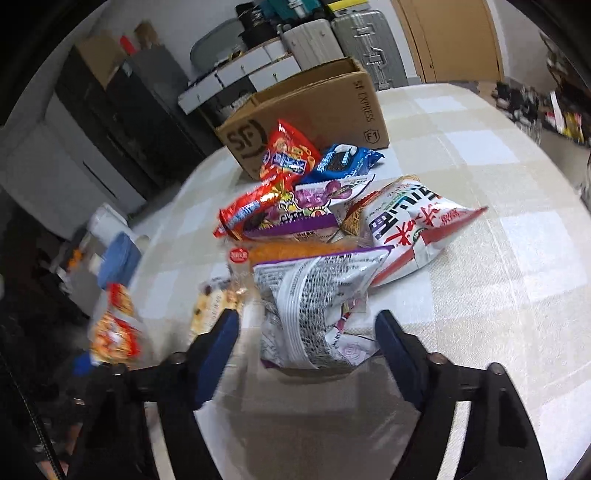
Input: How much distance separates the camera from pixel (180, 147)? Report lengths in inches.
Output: 70 in
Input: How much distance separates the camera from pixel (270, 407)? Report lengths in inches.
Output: 6 in
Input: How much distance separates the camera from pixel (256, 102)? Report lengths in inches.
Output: 14 in
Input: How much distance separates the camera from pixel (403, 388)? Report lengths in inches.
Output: 3 in
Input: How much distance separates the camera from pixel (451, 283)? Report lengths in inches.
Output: 6 in
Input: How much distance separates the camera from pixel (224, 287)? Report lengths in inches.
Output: 9 in
